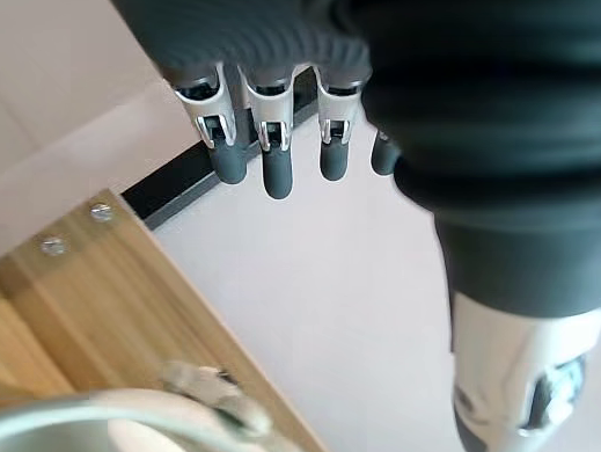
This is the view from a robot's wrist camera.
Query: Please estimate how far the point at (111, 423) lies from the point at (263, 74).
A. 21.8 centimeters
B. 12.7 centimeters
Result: B. 12.7 centimeters
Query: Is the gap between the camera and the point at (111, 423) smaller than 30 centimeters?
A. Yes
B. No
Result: A. Yes
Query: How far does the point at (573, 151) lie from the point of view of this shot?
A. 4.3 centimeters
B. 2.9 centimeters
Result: A. 4.3 centimeters
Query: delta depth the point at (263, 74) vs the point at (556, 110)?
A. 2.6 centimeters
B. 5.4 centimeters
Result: B. 5.4 centimeters
